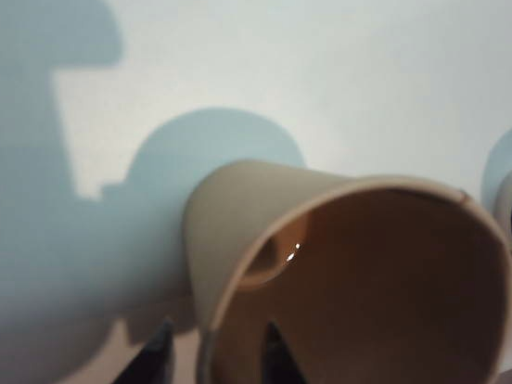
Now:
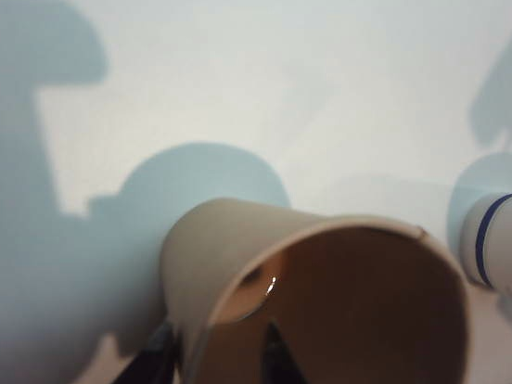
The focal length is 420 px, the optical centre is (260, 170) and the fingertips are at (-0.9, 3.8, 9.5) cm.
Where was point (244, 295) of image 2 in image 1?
[266, 259]
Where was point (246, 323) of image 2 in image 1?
[268, 288]
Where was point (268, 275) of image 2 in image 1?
[291, 240]
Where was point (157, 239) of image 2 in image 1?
[178, 203]
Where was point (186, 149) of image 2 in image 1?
[200, 115]
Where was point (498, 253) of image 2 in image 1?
out of view
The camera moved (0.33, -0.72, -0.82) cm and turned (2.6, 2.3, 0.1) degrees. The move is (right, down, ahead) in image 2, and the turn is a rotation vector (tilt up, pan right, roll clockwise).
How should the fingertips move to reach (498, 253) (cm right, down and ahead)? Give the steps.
Match in image 1: out of view, so can't triangulate
Depth by eye ~ 21.2 cm
Right of the camera = (x - centre x) * depth / focal length = (498 - 260) * 21.2 / 420 = 12.0 cm
Down from the camera = (y - centre y) * depth / focal length = (253 - 170) * 21.2 / 420 = 4.2 cm
Offset = (right, down, depth) - fingertips = (12.0, 4.2, 21.2) - (-0.9, 3.8, 9.5) = (12.9, 0.4, 11.7) cm
Between the fingers? no
